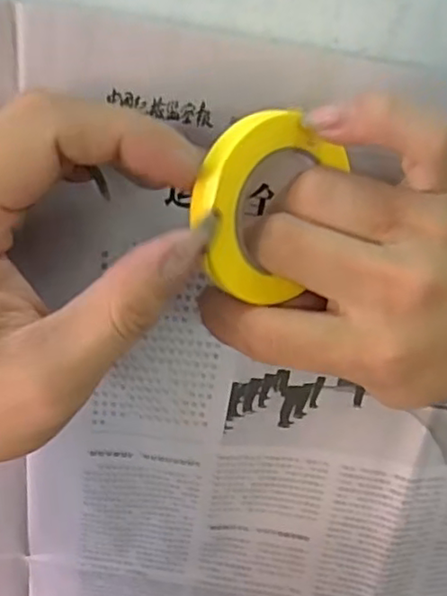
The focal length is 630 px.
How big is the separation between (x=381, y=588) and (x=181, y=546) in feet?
0.365

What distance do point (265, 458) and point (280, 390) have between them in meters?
0.041

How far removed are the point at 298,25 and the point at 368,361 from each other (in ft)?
0.389

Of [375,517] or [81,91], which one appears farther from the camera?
[375,517]

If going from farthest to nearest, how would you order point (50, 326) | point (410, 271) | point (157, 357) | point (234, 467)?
point (234, 467) > point (157, 357) > point (410, 271) > point (50, 326)

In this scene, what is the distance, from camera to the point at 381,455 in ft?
1.009

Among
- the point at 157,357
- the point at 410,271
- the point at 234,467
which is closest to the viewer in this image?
the point at 410,271

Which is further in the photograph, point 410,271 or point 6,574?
point 6,574

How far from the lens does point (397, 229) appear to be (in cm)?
21.2

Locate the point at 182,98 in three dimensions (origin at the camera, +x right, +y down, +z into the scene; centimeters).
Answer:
(-1.5, -7.0, 23.2)

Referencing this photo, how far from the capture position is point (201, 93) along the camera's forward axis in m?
0.232

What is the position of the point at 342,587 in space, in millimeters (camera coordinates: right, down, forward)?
(65, 158, 326)

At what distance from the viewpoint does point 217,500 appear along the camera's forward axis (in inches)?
12.34

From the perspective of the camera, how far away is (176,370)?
0.282 m

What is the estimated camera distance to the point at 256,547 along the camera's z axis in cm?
32.5

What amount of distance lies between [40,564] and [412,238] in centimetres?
26.5

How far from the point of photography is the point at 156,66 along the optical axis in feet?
0.742

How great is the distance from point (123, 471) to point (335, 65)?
204mm

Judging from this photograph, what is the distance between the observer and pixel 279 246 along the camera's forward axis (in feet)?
0.687

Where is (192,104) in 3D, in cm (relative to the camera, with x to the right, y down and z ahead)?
(-1.1, -6.8, 23.3)

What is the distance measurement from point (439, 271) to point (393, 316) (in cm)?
2.1

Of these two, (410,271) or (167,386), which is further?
(167,386)

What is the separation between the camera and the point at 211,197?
0.196 meters
